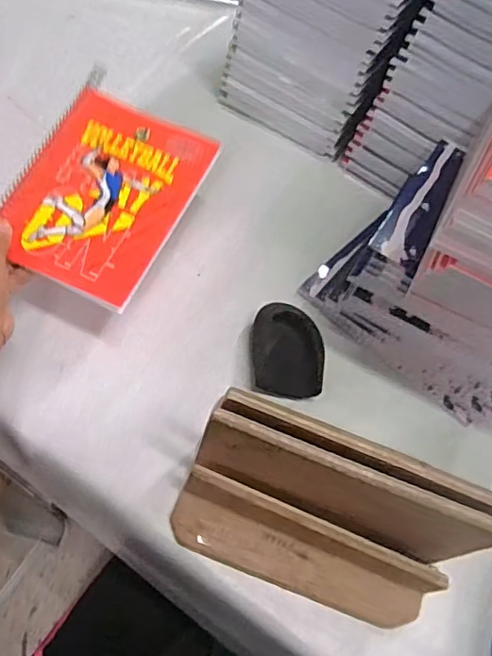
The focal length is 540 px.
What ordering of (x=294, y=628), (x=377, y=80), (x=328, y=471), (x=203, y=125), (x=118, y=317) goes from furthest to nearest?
(x=203, y=125), (x=377, y=80), (x=118, y=317), (x=294, y=628), (x=328, y=471)

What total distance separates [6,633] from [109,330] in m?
0.838

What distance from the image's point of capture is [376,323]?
53.5cm

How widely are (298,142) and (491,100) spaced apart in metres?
0.202

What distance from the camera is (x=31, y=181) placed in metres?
0.480

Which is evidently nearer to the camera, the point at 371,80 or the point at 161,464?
the point at 161,464

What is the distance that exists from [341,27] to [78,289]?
13.60 inches

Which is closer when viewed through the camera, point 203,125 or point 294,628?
point 294,628

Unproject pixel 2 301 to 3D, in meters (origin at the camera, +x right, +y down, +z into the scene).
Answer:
(-0.192, -0.020, 0.399)

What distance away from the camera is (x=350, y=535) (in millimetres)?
401

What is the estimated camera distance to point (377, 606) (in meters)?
0.417

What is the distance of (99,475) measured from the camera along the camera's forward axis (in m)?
0.434

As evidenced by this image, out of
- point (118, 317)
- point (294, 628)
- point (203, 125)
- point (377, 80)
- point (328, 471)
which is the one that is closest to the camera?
point (328, 471)

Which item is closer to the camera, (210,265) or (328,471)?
(328,471)

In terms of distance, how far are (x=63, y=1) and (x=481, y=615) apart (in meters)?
0.830

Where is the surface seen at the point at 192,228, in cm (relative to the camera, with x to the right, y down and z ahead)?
(-6.1, -10.2, 57.4)

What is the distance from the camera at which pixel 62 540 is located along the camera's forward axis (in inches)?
42.01

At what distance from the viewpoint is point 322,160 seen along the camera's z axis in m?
0.654

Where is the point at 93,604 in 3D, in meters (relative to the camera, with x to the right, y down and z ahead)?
(-0.169, 0.308, 0.557)

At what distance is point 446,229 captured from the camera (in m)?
0.392

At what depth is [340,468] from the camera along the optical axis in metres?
0.355

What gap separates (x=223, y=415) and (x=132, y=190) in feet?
0.804

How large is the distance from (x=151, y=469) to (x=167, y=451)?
0.021m
